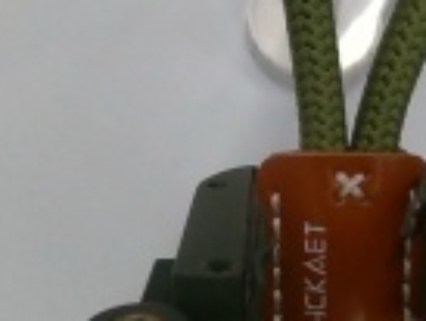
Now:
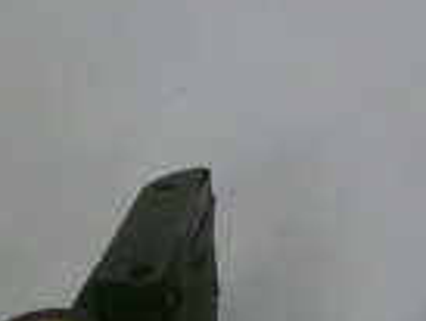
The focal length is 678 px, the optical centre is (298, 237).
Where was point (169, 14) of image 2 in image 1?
hidden
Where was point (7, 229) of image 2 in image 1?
out of view
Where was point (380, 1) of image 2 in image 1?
out of view
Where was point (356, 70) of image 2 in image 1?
out of view
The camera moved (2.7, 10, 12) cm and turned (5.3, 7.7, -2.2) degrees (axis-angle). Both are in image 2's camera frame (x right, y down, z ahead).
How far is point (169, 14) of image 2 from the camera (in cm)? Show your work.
In image 1: hidden, so can't triangulate
Estimated depth ~ 15.9 cm
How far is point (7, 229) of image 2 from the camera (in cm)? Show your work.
In image 1: out of view, so can't triangulate
Estimated depth ~ 13.7 cm
